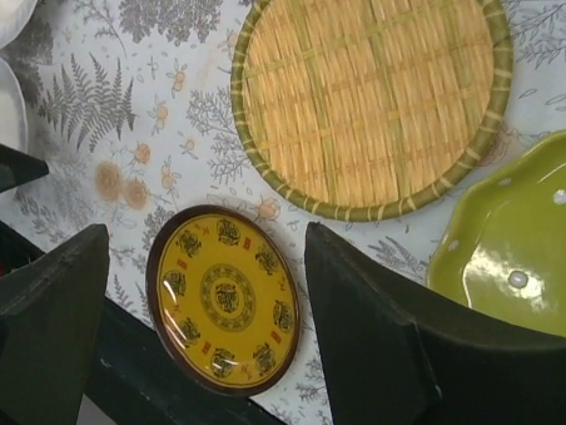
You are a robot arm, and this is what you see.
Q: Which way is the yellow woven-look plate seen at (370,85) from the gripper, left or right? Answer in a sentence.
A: Relative to my fingers, the yellow woven-look plate seen at (370,85) is on my right.
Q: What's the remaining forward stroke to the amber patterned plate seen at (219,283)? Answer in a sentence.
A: The approach-axis offset between the TCP and the amber patterned plate seen at (219,283) is 105 millimetres.
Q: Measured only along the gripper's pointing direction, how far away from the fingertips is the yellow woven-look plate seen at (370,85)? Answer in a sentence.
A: Depth-wise, along the approach, the yellow woven-look plate seen at (370,85) lies in front of the fingers by 159 millimetres.
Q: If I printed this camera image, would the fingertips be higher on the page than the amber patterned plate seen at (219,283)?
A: Yes.
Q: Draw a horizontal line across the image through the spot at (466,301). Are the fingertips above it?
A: Yes.
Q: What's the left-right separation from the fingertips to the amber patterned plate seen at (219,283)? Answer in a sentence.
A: The left/right gap between the gripper fingers and the amber patterned plate seen at (219,283) measures 8 millimetres to the right.
